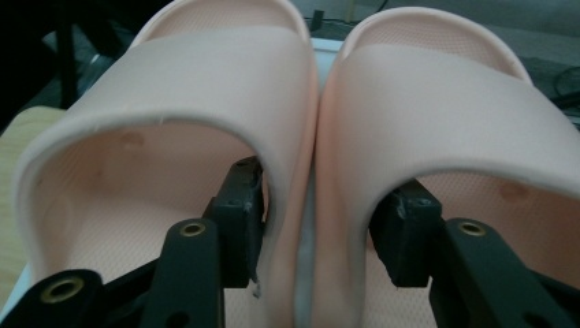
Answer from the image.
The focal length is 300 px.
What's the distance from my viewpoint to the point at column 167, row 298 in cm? 5.2
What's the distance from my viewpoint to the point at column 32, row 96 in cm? 115.0
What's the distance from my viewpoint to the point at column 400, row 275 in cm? 7.7
